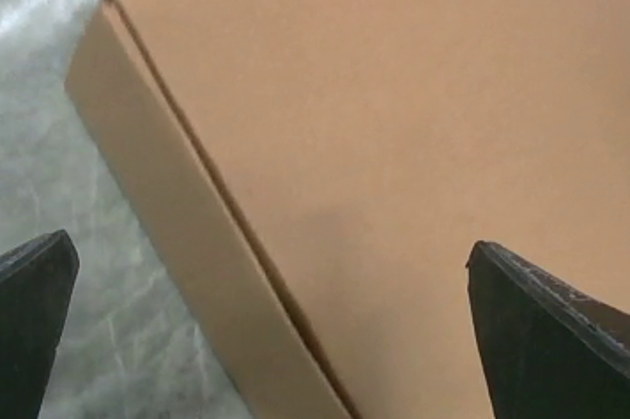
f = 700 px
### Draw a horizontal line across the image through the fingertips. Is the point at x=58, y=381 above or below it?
below

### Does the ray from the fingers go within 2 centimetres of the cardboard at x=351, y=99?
no

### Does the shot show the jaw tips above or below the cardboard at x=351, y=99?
below

